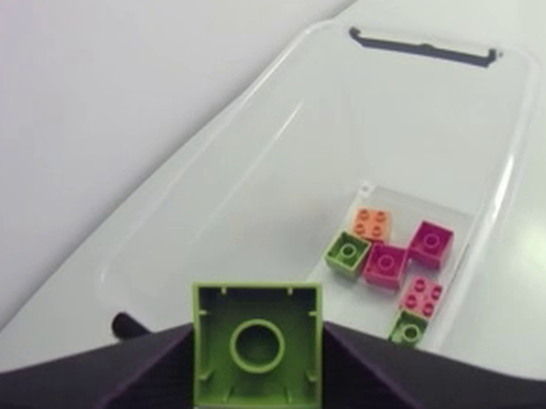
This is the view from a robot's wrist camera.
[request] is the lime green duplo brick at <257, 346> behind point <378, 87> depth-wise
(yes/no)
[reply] No
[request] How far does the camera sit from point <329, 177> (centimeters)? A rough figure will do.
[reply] 39 cm
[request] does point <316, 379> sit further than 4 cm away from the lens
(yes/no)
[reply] Yes
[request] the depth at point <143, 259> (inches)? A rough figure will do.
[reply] 10 in
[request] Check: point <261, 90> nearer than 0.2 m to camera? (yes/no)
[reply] No
